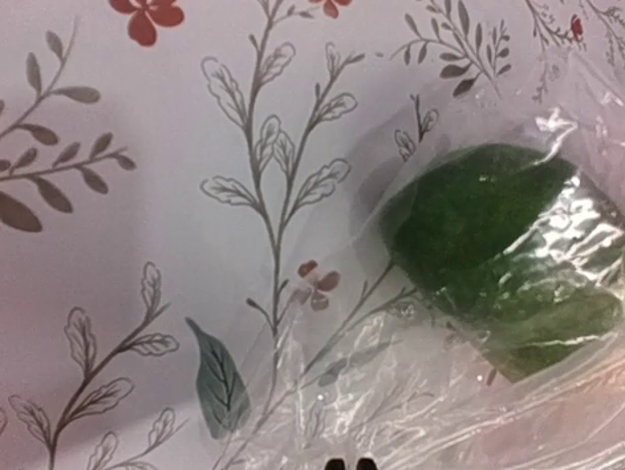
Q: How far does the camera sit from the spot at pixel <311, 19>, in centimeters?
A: Around 10.3 centimeters.
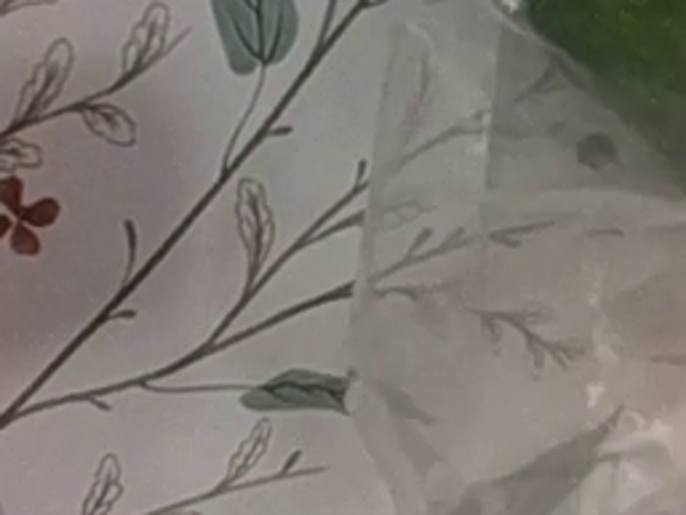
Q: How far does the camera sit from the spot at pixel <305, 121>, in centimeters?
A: Around 14.6 centimeters.
